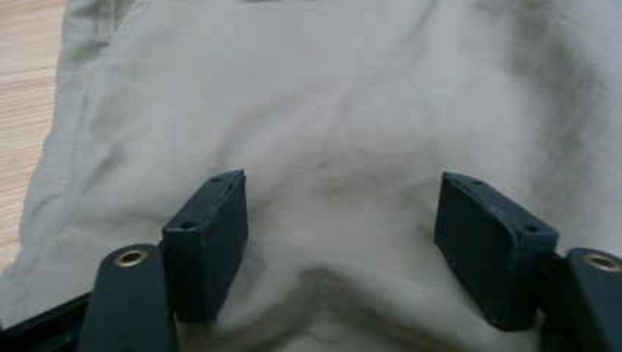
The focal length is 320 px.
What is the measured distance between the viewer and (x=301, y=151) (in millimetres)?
111

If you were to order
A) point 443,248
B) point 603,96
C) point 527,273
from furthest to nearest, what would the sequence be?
point 603,96
point 443,248
point 527,273

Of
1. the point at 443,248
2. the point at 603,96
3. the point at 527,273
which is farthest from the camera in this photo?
the point at 603,96

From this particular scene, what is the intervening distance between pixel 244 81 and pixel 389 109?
2.46 inches

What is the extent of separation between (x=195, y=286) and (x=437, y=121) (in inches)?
3.86

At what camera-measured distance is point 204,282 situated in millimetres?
69

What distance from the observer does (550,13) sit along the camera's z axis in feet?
0.475

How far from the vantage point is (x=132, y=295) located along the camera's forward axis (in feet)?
0.179

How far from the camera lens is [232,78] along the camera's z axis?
13.8 cm

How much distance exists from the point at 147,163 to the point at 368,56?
0.103 m

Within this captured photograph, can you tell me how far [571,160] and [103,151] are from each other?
16.0 centimetres

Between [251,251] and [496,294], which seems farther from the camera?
[251,251]

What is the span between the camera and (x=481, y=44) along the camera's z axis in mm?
152

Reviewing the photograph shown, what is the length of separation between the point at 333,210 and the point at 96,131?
93 millimetres

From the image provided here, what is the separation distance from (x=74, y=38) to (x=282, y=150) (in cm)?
13.0

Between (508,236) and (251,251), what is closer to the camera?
(508,236)

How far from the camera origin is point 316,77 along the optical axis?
13.7 centimetres

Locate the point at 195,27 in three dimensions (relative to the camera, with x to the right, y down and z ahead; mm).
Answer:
(-59, -76, 162)

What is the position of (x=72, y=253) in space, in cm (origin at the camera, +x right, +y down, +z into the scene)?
(-7.0, 2.2, 9.2)

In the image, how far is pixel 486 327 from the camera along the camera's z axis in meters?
0.077

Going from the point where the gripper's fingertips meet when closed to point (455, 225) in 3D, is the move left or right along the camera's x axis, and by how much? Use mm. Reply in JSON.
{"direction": "right", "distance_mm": 30}

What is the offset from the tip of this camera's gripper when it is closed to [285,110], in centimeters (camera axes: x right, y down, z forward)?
(-2.0, -3.3, 1.1)

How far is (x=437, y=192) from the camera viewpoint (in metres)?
0.104

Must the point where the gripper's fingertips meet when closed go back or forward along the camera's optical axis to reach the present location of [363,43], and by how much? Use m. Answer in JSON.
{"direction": "forward", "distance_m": 0.038}

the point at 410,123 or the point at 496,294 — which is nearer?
the point at 496,294

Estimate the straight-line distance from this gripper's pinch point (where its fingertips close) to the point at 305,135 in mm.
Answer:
25

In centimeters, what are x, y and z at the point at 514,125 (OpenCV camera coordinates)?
(7.8, -2.0, 12.2)
